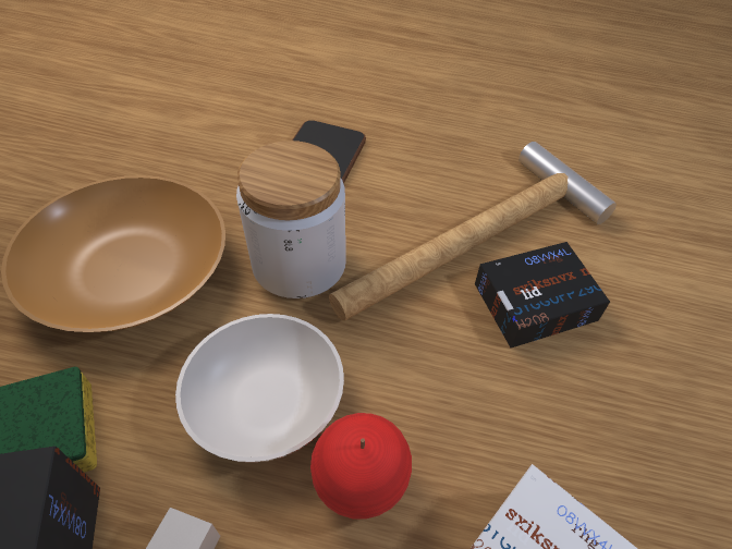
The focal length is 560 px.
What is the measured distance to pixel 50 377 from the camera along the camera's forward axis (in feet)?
1.327

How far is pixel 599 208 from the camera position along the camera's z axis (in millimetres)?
528

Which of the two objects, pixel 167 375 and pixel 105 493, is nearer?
pixel 105 493

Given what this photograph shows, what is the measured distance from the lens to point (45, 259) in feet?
1.591

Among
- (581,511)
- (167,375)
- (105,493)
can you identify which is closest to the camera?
(581,511)

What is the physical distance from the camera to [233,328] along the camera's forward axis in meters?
0.432

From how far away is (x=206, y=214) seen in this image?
19.94 inches

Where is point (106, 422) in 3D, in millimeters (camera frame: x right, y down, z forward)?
(-182, 104, 413)

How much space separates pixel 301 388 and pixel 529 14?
66.7 cm

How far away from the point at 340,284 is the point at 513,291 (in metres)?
0.148

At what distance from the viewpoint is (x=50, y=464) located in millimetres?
321

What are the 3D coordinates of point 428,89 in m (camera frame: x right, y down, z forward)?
(0.076, -0.224, 0.679)

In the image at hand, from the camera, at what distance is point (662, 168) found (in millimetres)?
601

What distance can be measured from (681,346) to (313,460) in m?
0.321

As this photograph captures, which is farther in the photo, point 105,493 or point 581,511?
point 105,493

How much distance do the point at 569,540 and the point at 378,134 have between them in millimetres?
448

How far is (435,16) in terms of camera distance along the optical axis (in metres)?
0.791

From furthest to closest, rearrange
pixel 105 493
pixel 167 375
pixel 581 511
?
pixel 167 375
pixel 105 493
pixel 581 511

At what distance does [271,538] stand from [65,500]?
0.396 feet

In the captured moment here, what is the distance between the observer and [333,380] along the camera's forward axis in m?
0.413

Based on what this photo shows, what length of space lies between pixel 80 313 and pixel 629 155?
0.566 metres

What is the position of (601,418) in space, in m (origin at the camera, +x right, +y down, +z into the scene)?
(0.180, 0.110, 0.417)
